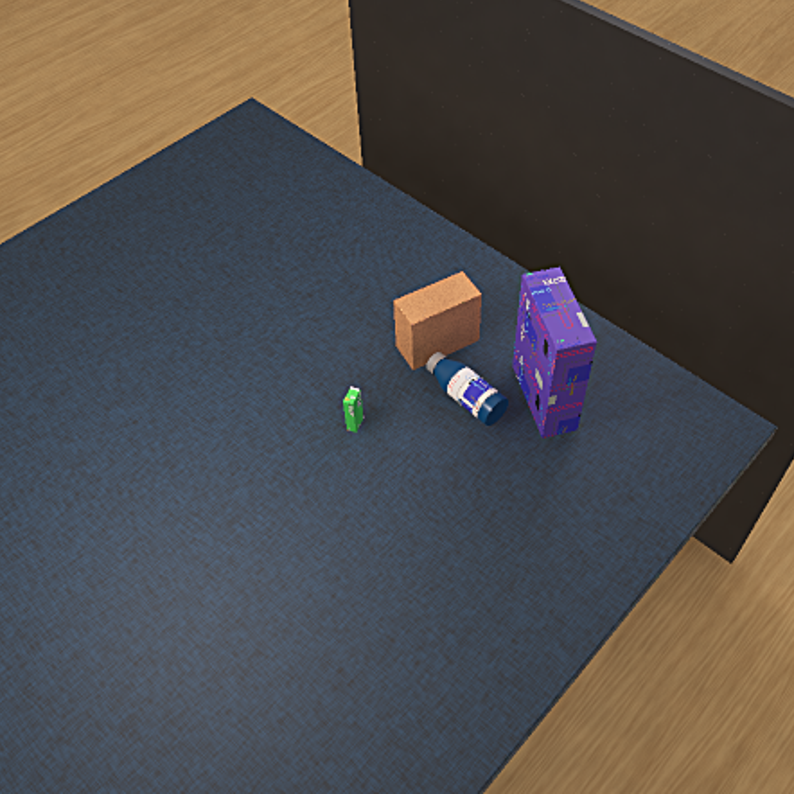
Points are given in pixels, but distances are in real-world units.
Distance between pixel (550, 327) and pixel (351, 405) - 276 mm
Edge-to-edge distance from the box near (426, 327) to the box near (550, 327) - 66 mm
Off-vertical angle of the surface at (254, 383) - 90°
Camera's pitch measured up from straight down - 36°
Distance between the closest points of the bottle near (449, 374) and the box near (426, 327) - 11 mm
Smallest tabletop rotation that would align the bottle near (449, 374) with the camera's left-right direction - 48°
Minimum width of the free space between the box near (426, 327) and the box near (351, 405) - 104 mm
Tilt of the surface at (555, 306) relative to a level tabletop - 0°
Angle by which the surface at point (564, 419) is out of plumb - 0°
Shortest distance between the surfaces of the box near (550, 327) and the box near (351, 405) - 222 mm
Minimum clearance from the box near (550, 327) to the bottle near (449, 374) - 31 mm
